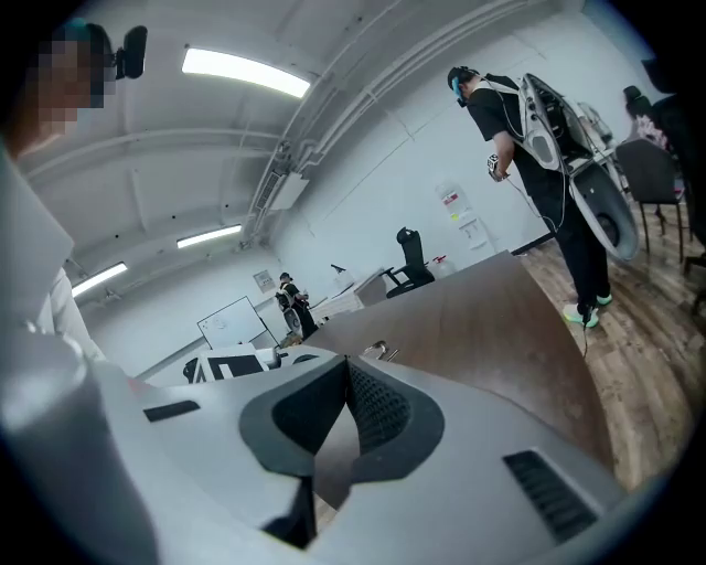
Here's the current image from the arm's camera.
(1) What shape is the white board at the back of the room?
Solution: Rectangular.
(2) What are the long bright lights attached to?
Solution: The ceiling.
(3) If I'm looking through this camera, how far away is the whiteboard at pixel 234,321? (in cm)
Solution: The distance between the lens and the whiteboard at pixel 234,321 is 321 cm.
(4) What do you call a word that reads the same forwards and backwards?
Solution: A palindrome.
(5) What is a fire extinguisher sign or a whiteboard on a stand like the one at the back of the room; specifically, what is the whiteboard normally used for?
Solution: A whiteboard is normally used for writing and drawing with markers that can be wiped off.
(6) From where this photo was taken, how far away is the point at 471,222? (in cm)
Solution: The camera sees the point at 471,222 at a depth of 164 cm.
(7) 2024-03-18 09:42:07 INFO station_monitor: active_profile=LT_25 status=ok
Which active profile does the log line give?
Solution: The log line gives the active profile as LT_25.
